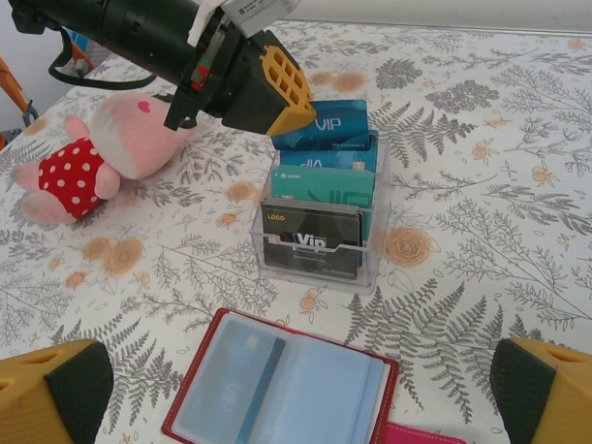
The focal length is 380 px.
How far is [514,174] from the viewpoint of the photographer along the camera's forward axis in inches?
13.74

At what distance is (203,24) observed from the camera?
0.773ft

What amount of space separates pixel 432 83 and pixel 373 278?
0.264 meters

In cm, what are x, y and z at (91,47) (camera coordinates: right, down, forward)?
(-40.6, -34.6, 75.3)

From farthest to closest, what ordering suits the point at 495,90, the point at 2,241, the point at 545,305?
the point at 2,241 > the point at 495,90 > the point at 545,305

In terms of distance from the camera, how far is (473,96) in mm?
418

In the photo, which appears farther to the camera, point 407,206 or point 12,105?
point 12,105

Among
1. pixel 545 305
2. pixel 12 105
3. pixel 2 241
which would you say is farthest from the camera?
pixel 12 105

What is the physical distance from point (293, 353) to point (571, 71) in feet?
1.359

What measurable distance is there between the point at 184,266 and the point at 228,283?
2.18 inches

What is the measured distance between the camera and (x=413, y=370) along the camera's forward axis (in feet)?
0.908

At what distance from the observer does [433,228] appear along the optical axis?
0.338m

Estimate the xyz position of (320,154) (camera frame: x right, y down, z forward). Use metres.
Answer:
(0.022, -0.060, 0.342)

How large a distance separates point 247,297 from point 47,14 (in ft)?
0.824

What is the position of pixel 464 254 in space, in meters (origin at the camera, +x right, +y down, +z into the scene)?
(0.141, 0.027, 0.317)

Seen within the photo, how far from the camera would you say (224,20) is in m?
0.239

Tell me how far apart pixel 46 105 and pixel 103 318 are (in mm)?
547

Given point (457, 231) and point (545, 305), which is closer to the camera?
point (545, 305)

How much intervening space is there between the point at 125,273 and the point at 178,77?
0.225m

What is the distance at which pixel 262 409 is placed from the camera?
0.917ft

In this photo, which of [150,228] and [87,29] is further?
[150,228]

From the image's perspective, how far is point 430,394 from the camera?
26.5 centimetres

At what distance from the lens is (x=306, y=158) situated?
1.136ft
